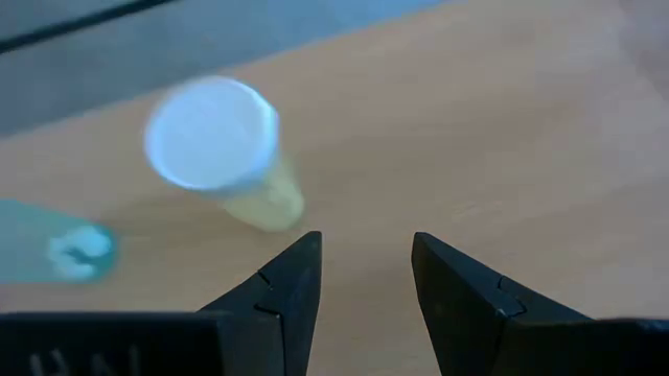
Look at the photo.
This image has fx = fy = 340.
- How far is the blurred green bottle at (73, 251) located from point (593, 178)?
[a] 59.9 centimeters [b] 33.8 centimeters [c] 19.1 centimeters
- [c]
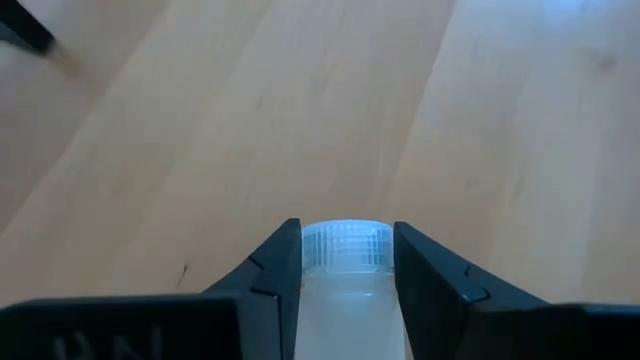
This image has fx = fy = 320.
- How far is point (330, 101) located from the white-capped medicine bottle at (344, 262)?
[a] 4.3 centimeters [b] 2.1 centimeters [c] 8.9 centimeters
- [c]
